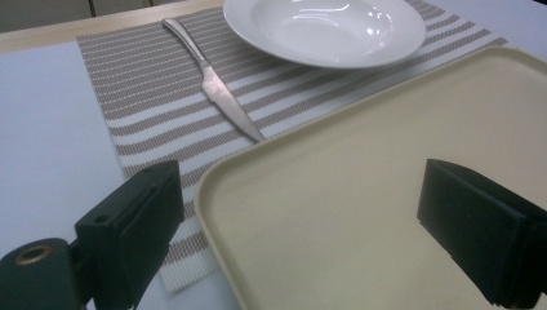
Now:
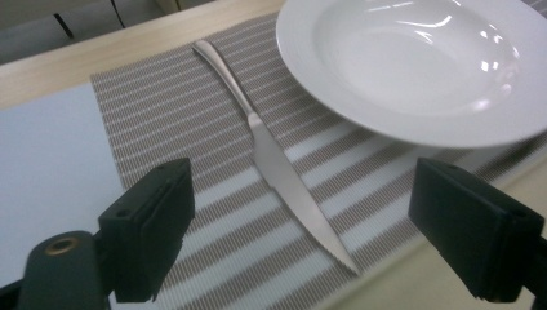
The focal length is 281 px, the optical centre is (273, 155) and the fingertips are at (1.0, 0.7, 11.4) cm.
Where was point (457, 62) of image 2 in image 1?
[353, 32]
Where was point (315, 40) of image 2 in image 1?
[253, 15]
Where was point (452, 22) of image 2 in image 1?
[349, 8]
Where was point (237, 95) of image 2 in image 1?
[193, 51]
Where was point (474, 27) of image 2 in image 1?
[363, 11]
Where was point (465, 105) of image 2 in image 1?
[355, 53]
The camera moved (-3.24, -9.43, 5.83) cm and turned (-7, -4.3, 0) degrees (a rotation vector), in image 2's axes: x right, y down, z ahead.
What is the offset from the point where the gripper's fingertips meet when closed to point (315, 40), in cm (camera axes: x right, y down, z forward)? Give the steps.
In image 1: (253, 15)
Lens distortion: small
Corrected for the turn = (253, 15) rotated by (7, 4.3, 0) degrees = (273, -30)
Parallax in y = -30 - 40 = -70 px
Pixels from centre = -30 - 155 = -185 px
Depth = (focal length * move down - pixels from centre * move ahead) / parallax = (281 * (-9.43) - (-185) * 5.83) / (-70) = (-2649.83 - (-1078.55)) / (-70) = -1571.28 / (-70) = 22.4 cm
Right of the camera = (x - centre x) * depth / focal length = (315 - 273) * 22.4 / 281 = 3.3 cm
Down from the camera = (y - centre y) * depth / focal length = (40 - 155) * 22.4 / 281 = -9.2 cm
Offset = (right, down, depth) - fingertips = (3.3, -9.2, 22.4) - (1.0, 0.7, 11.4) = (2.3, -9.9, 11.0) cm
Between the fingers? no
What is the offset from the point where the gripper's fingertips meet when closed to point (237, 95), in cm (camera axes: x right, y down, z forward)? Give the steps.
In image 1: (193, 51)
Lens distortion: small
Corrected for the turn = (193, 51) rotated by (7, 4.3, 0) degrees = (212, 12)
Parallax in y = 12 - 95 = -83 px
Pixels from centre = 12 - 155 = -143 px
Depth = (focal length * move down - pixels from centre * move ahead) / parallax = (281 * (-9.43) - (-143) * 5.83) / (-83) = (-2649.83 - (-833.69)) / (-83) = -1816.14 / (-83) = 21.9 cm
Right of the camera = (x - centre x) * depth / focal length = (237 - 273) * 21.9 / 281 = -2.8 cm
Down from the camera = (y - centre y) * depth / focal length = (95 - 155) * 21.9 / 281 = -4.7 cm
Offset = (right, down, depth) - fingertips = (-2.8, -4.7, 21.9) - (1.0, 0.7, 11.4) = (-3.8, -5.4, 10.5) cm
Between the fingers? no
